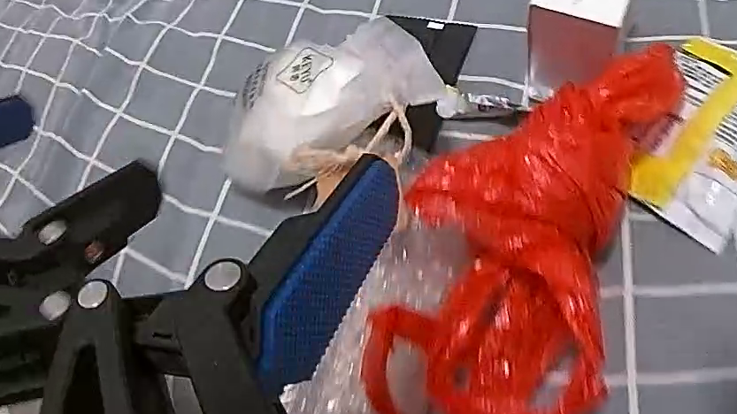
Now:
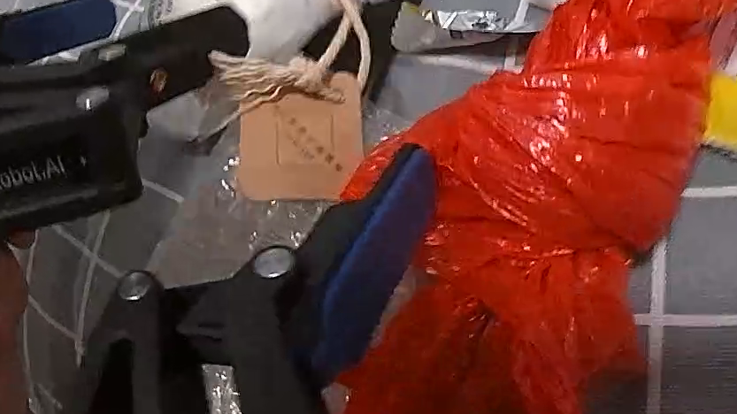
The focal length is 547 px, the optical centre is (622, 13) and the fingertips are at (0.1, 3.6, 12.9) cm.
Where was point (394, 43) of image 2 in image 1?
[439, 113]
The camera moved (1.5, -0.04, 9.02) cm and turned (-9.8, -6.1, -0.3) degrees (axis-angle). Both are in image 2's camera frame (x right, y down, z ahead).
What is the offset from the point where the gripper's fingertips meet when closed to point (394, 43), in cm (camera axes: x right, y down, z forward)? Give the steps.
Match in image 1: (439, 113)
Lens distortion: small
With the camera's turn undone = (439, 113) rotated by (9.8, 6.1, 0.3) degrees = (504, 16)
Parallax in x = 504 − 394 = 110 px
Pixels from centre = 504 − 622 = -118 px
Depth = (focal length × move right − pixels from centre × move ahead) / parallax = (547 × 1.5 − (-118) × 9.02) / 110 = (820.5 − (-1064.36)) / 110 = 1884.86 / 110 = 17.1 cm
Right of the camera ≈ -7.6 cm
Down from the camera ≈ 1.0 cm
Offset = (right, down, depth) − fingertips = (-7.6, 1.0, 17.1) − (0.1, 3.6, 12.9) = (-7.7, -2.6, 4.2) cm
If I closed now, would that point be between the fingertips? no
